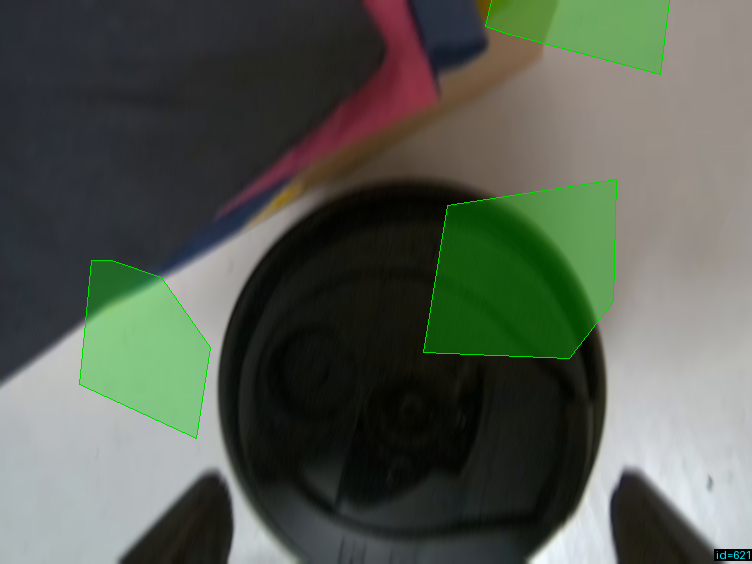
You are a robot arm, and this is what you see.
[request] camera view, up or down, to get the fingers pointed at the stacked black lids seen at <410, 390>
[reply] up
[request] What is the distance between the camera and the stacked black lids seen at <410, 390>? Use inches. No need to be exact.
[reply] 4
